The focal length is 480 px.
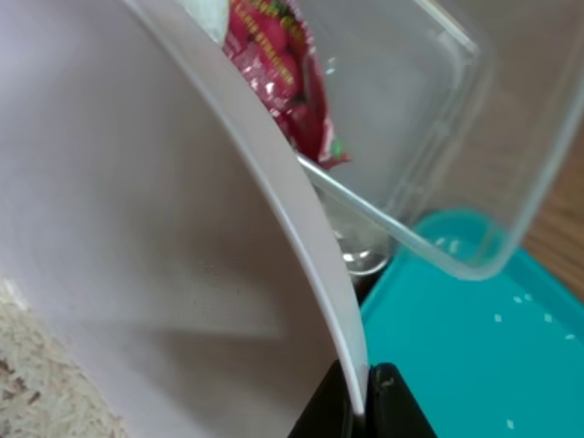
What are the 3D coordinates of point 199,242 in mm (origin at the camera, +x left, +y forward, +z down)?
(20, 113, 5)

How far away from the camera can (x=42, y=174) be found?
0.132 meters

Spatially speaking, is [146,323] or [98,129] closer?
[98,129]

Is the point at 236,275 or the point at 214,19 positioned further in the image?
the point at 214,19

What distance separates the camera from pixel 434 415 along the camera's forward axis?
29.2 centimetres

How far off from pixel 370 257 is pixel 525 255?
113 millimetres

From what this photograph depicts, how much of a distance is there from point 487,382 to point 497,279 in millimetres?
69

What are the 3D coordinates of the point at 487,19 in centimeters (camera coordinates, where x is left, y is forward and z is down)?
(-12.4, 28.8, -12.7)

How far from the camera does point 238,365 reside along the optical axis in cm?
12.2

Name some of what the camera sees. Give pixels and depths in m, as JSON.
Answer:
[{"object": "plate", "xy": [158, 244], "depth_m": 0.122}]

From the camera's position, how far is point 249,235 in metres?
0.102

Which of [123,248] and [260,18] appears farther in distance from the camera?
[260,18]

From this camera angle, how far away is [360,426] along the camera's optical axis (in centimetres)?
7.2

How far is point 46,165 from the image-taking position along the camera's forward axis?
0.130 m

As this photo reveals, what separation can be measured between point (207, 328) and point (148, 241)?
26 millimetres

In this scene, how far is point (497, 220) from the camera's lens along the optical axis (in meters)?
0.211

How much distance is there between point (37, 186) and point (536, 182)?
0.189 meters

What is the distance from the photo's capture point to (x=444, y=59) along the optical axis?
0.314 metres
